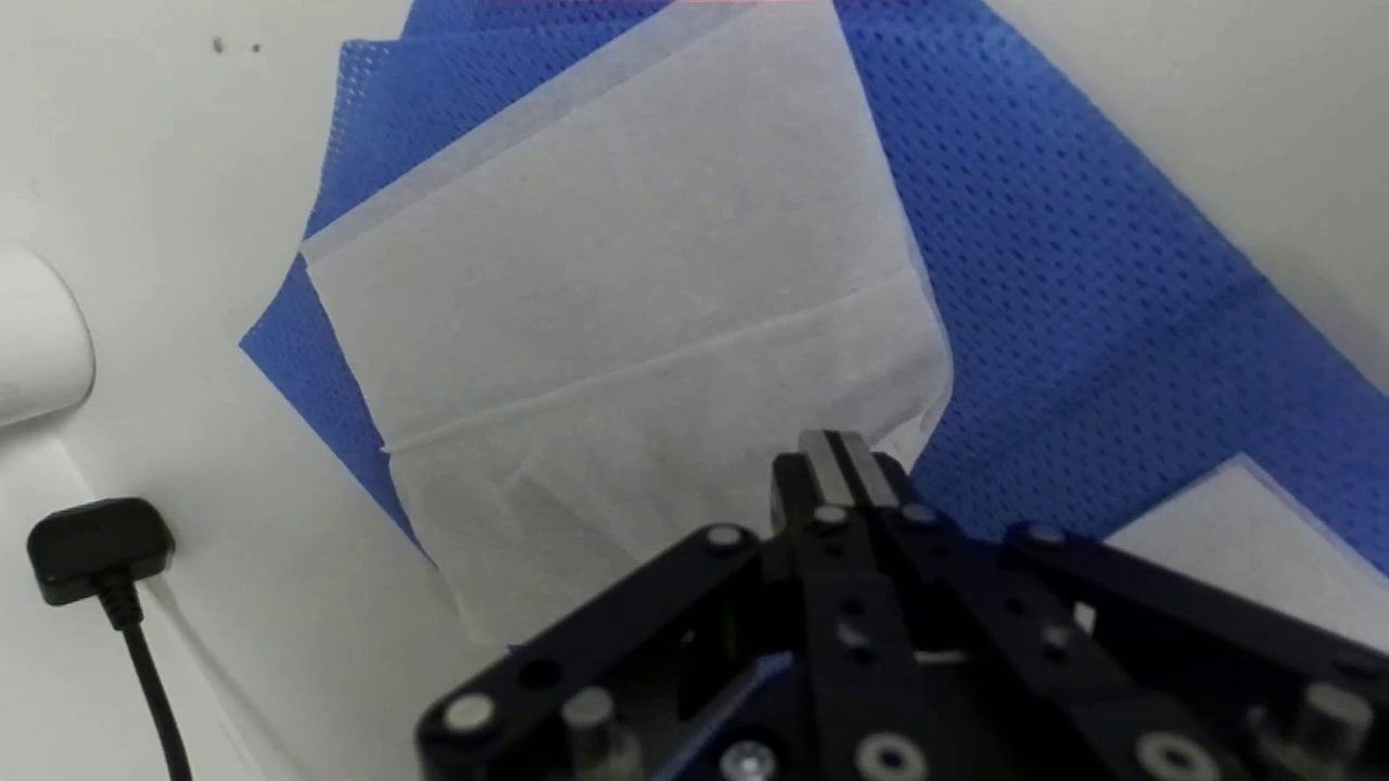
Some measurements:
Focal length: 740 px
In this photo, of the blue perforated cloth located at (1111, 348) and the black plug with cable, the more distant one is the black plug with cable.
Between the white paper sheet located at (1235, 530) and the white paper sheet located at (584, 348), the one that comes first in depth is the white paper sheet located at (1235, 530).
